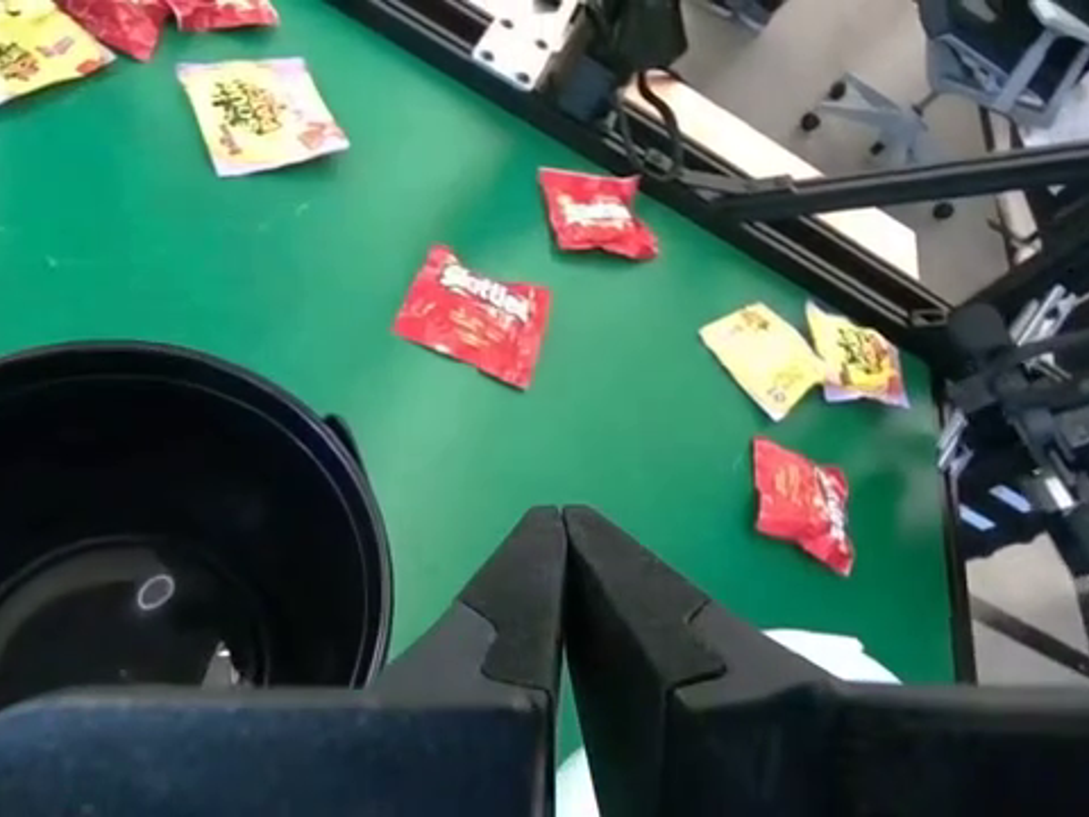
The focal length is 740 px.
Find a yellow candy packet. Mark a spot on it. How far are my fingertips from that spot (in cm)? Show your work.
Where the fingertips would meet: at (567, 543), depth ≈ 11.0 cm
Yellow candy packet: at (754, 341), depth ≈ 51.0 cm
Ahead = object depth - fingertip depth = 51.0 - 11.0 = 40.0 cm
Right of the fingertips ≈ 16.7 cm
Down from the fingertips ≈ -7.0 cm
Straight-line distance = √(ahead² + right² + down²) = √(40.0² + 16.7² + (-7.0)²) = 43.9 cm
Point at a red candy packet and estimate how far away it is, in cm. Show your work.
Pixel: (473, 316)
Edges: (412, 286), (541, 342)
Apparent size = √((541 - 412)² + (342 - 286)²) = 141 px
Real size ≈ 8.1 cm
Distance = focal length × real size / apparent size = 740 × 8.1 / 141 = 42.5 cm
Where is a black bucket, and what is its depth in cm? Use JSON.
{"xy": [94, 520], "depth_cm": 27.5}
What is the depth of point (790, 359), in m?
0.510
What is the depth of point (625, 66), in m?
0.493
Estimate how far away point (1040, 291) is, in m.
0.521
